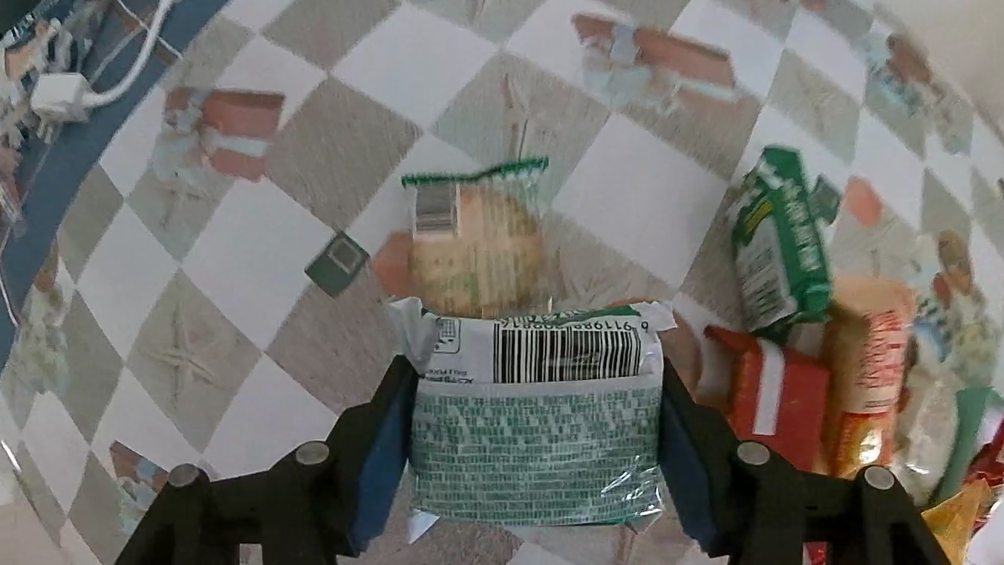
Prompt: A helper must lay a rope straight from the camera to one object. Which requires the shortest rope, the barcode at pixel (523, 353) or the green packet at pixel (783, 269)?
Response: the barcode

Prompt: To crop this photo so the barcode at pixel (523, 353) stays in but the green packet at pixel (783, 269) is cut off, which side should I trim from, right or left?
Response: right

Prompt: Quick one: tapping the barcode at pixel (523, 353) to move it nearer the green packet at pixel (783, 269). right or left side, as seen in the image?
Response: left

